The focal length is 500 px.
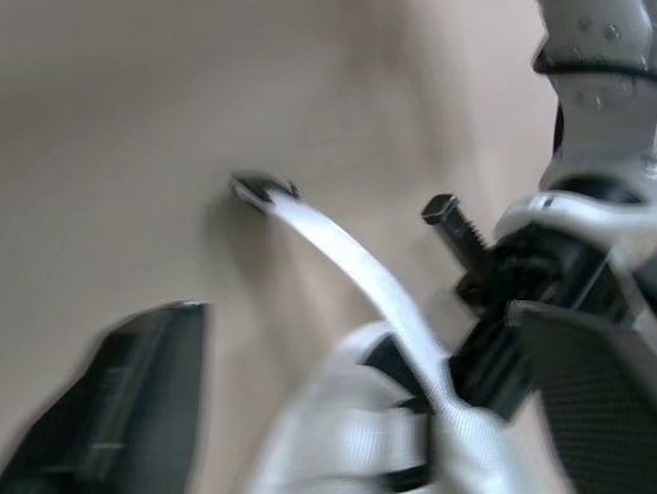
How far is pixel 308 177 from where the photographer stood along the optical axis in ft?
0.64

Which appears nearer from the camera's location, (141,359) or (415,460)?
(141,359)

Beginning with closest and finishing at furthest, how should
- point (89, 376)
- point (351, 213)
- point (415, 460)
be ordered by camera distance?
point (89, 376) < point (415, 460) < point (351, 213)

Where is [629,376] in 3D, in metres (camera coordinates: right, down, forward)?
(0.042, 0.018, 0.069)

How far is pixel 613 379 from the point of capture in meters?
0.07

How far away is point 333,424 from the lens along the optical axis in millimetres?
161

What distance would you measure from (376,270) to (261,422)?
6.1cm

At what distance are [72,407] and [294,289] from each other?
0.12 meters

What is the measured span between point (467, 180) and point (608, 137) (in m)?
0.09

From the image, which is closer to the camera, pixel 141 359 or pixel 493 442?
pixel 141 359

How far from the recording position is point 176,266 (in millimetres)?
146

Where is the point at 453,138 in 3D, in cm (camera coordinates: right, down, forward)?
(7.2, -6.2, 29.3)

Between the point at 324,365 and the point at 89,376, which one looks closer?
the point at 89,376

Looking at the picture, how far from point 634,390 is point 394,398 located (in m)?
0.10

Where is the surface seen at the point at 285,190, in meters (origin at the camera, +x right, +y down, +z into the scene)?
(-0.015, -0.020, 0.177)

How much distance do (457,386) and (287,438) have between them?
66 mm

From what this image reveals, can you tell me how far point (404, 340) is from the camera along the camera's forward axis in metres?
0.15

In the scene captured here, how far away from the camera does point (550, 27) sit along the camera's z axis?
227 mm

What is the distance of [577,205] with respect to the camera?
18.8 cm

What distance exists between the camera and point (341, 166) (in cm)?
21.1

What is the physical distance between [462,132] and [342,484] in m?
0.22

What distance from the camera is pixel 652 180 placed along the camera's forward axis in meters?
0.20

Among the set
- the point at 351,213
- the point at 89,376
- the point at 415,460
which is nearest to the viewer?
the point at 89,376
